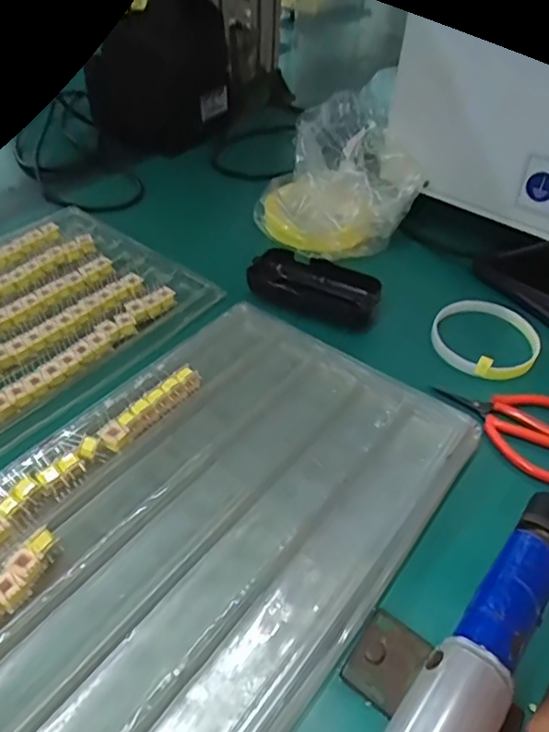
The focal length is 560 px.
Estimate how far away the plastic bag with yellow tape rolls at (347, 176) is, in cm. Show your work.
Opposite edges: (395, 68), (303, 254)
True size ≈ 20.6 cm
Apparent size = sqrt((395 - 303)^2 + (254 - 68)^2) = 208 px
Depth = focal length * true size / apparent size = 560 * 20.6 / 208 = 55.5 cm
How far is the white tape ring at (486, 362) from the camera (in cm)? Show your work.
Opposite edges: (430, 340), (540, 340)
True size ≈ 8.8 cm
Apparent size = 540 - 430 = 110 px
Depth = focal length * true size / apparent size = 560 * 8.8 / 110 = 44.8 cm
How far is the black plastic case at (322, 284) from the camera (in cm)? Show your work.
Opposite edges: (248, 266), (376, 308)
True size ≈ 11.6 cm
Apparent size = sqrt((376 - 248)^2 + (308 - 266)^2) = 135 px
Depth = focal length * true size / apparent size = 560 * 11.6 / 135 = 48.1 cm
